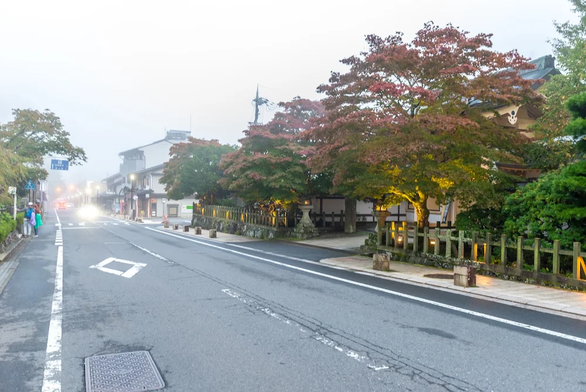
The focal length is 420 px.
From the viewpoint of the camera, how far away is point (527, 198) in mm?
11641

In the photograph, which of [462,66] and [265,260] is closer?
[462,66]

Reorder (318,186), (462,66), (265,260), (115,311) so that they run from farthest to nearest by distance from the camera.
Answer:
(318,186) → (265,260) → (462,66) → (115,311)

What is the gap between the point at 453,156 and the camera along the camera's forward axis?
13086mm

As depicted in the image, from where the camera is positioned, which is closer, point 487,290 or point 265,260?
point 487,290

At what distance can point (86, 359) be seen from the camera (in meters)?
5.28

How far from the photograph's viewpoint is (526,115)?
2062 centimetres

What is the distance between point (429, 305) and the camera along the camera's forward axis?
829 centimetres

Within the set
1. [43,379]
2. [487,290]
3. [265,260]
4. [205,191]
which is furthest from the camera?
[205,191]

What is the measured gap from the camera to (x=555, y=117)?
49.3ft

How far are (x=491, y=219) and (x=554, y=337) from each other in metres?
7.53

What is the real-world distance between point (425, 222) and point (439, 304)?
6766mm

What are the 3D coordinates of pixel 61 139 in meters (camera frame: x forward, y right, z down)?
(28.95, -15.96, -3.90)

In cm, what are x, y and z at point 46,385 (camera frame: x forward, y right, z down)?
(451, -265, 203)

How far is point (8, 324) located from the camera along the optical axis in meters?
6.77

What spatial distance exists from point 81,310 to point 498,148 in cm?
1290

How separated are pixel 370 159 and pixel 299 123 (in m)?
14.0

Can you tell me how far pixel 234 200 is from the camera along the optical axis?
37875mm

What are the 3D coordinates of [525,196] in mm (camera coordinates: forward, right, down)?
(11641, 6465, 24)

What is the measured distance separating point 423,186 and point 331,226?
1323 centimetres

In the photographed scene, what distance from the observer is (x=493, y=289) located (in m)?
9.66

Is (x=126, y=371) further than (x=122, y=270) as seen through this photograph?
No

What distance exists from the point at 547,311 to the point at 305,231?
16.0m
